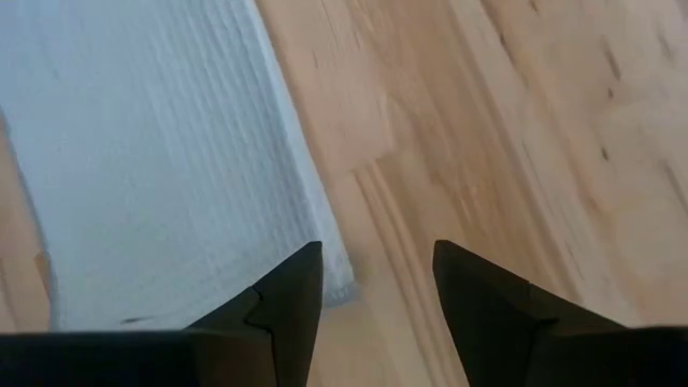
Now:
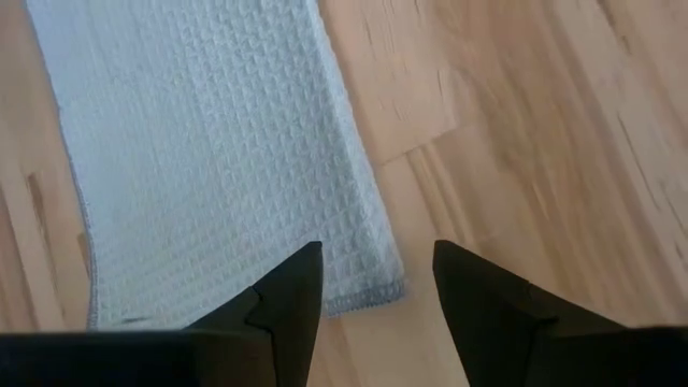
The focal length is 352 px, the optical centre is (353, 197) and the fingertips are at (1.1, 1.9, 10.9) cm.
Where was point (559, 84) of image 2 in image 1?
[477, 114]
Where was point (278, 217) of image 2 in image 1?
[240, 232]
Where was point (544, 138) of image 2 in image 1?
[467, 160]
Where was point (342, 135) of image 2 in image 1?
[294, 158]
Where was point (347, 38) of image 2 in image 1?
[296, 63]
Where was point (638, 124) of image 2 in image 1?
[537, 149]
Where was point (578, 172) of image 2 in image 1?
[495, 189]
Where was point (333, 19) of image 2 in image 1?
[283, 45]
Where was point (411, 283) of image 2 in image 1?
[362, 287]
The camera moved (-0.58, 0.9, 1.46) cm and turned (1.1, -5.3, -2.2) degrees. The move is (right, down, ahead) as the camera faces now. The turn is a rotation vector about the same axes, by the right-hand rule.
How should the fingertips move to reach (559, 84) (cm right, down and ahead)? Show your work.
In image 1: (477, 114)
Lens distortion: small
Without the rotation = (477, 114) rotated by (-1.1, 5.3, 2.2) degrees = (517, 124)
Parallax in x = 517 - 559 = -42 px
Pixels from centre = 517 - 353 = 164 px
Depth = (focal length · move right - pixels from centre · move ahead) / parallax = (352 · (-0.58) - 164 · 1.46) / (-42) = (-204.16 - 239.44) / (-42) = -443.6 / (-42) = 10.6 cm
Right of the camera = (x - centre x) · depth / focal length = (559 - 353) · 10.6 / 352 = 6.2 cm
Down from the camera = (y - centre y) · depth / focal length = (84 - 197) · 10.6 / 352 = -3.4 cm
From the fingertips = (right, down, depth) - fingertips = (6.2, -3.4, 10.6) - (1.1, 1.9, 10.9) = (5.1, -5.3, -0.3) cm
Is that point where the fingertips would close? no
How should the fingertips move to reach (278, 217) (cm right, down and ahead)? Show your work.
In image 1: (240, 232)
Lens distortion: small
Without the rotation = (240, 232) rotated by (-1.1, 5.3, 2.2) degrees = (273, 234)
Parallax in y = 234 - 217 = 17 px
Pixels from centre = 234 - 197 = 37 px
Depth = (focal length · move down - pixels from centre · move ahead) / parallax = (352 · 0.9 - 37 · 1.46) / 17 = (316.8 - 54.02) / 17 = 262.78 / 17 = 15.5 cm
Right of the camera = (x - centre x) · depth / focal length = (278 - 353) · 15.5 / 352 = -3.3 cm
Down from the camera = (y - centre y) · depth / focal length = (217 - 197) · 15.5 / 352 = 0.9 cm
From the fingertips = (right, down, depth) - fingertips = (-3.3, 0.9, 15.5) - (1.1, 1.9, 10.9) = (-4.4, -1.0, 4.6) cm
Is that point where the fingertips would close? no
